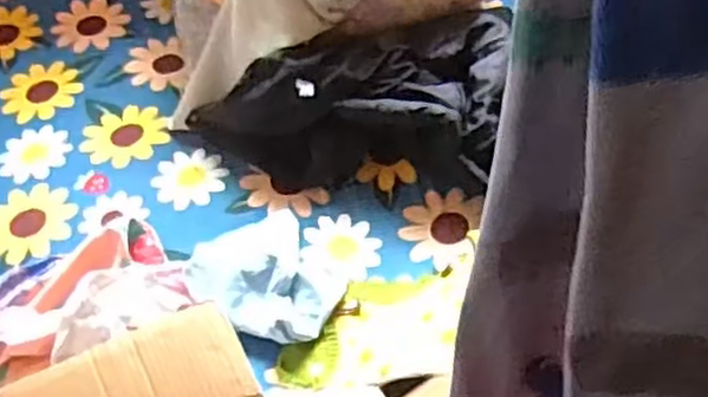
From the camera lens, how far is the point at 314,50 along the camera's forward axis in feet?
4.579

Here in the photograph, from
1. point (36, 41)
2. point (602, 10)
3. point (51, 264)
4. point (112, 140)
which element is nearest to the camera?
point (602, 10)

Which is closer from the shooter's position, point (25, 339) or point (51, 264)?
point (25, 339)

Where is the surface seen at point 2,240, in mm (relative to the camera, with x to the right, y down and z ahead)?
(-572, 68, 1374)

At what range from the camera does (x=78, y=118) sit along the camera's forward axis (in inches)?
62.29

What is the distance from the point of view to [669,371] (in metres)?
0.248

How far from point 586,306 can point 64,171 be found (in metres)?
1.381

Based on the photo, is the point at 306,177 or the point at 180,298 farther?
the point at 306,177

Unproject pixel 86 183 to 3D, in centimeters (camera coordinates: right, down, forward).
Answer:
(-46.4, -2.6, 146.3)

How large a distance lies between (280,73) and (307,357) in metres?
0.488

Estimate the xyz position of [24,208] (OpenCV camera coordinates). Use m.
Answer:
(-0.562, 0.017, 1.436)

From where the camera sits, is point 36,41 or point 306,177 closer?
point 306,177

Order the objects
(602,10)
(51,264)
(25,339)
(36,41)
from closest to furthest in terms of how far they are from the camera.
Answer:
1. (602,10)
2. (25,339)
3. (51,264)
4. (36,41)

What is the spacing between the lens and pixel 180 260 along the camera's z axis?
126.5 cm

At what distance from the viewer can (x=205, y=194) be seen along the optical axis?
1414 mm

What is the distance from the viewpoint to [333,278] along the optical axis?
123.8cm

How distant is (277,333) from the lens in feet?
3.886

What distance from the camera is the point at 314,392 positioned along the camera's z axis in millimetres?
1093

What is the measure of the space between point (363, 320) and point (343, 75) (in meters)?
0.433

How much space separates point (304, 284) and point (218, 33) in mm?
483

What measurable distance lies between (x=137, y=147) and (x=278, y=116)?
0.915 ft

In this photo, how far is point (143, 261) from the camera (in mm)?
1243

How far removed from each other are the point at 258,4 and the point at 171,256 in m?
0.440
